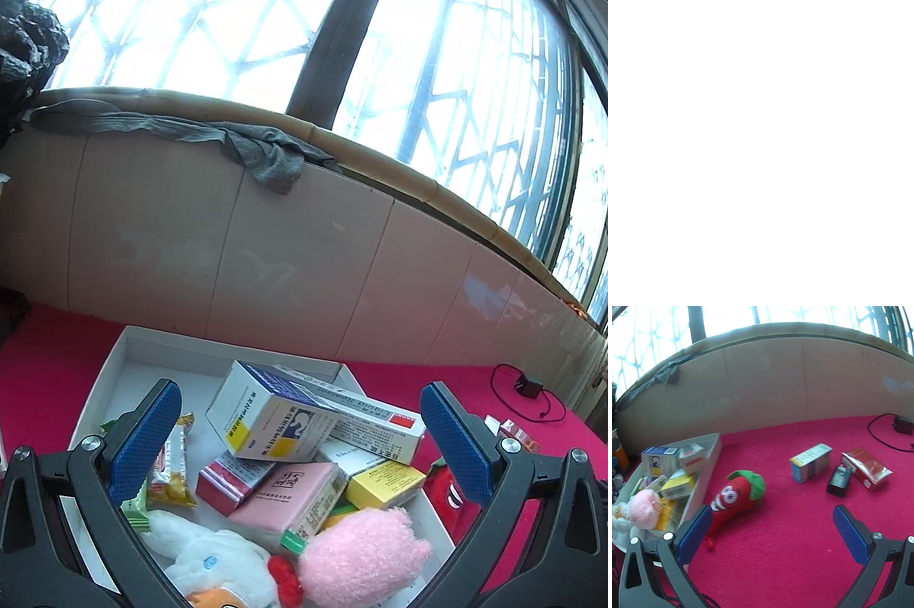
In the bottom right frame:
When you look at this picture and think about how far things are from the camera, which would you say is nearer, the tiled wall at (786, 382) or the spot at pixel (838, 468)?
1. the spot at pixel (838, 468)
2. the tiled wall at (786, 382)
1

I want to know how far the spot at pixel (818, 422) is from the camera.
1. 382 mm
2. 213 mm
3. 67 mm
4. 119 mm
1

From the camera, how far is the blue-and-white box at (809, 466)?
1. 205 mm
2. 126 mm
1

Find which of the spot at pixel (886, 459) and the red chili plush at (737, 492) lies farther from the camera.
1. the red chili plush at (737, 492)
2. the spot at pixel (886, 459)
2

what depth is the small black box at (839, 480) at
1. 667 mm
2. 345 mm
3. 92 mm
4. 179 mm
4

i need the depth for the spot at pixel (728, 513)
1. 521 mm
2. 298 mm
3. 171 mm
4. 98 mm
3

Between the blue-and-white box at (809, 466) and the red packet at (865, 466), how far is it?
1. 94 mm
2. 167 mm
1

